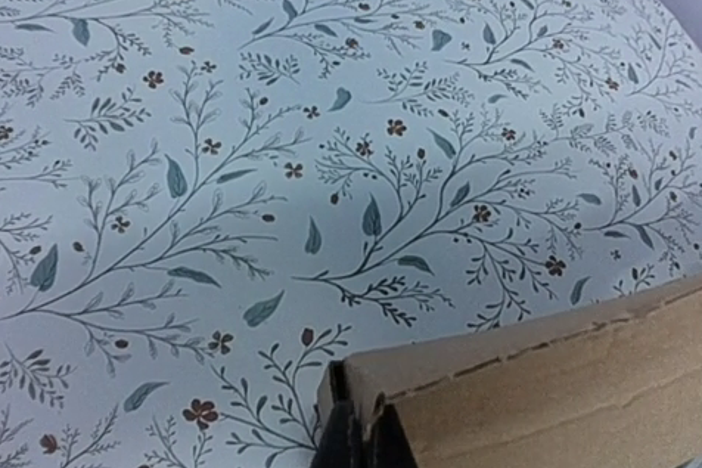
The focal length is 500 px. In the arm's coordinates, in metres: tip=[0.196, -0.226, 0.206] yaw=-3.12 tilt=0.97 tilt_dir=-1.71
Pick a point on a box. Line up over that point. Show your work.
Box: at (602, 402)
Where the gripper would land: (362, 425)
Offset right in the image ≈ 0.091 m
Offset up in the image ≈ 0.002 m
Image right, in the arm's axes = (cos(yaw), sin(yaw)) = (cos(-3.12), sin(-3.12)) = (-1.000, -0.022)
Image up, in the arm's axes = (-sin(yaw), cos(yaw)) = (0.022, -1.000)
Move = offset right · image right + offset up · image up = 0.091 · (-1.000, -0.022) + 0.002 · (0.022, -1.000) = (-0.091, -0.004) m
New position = tip + move = (0.196, -0.226) + (-0.091, -0.004) = (0.105, -0.230) m
Length of the move = √((-0.091)² + (-0.004)²) = 0.091 m
Lined up before the move (within 0.02 m)? 0.091 ≥ 0.02, so no
